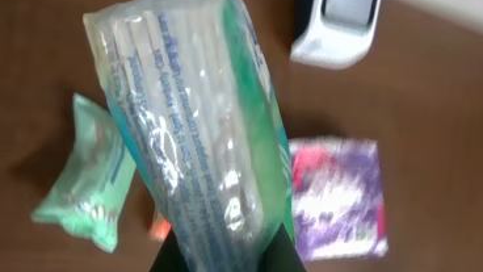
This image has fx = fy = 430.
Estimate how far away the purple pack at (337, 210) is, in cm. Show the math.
Actual size: about 12.4 cm
Edges: (333, 138), (341, 256)
Apparent size = sqrt((341 - 333)^2 + (256 - 138)^2) = 118 px
Distance from the camera = focal length * actual size / apparent size = 430 * 12.4 / 118 = 45.2 cm
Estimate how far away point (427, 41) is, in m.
0.64
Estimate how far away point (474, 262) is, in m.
0.58
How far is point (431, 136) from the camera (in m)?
0.60
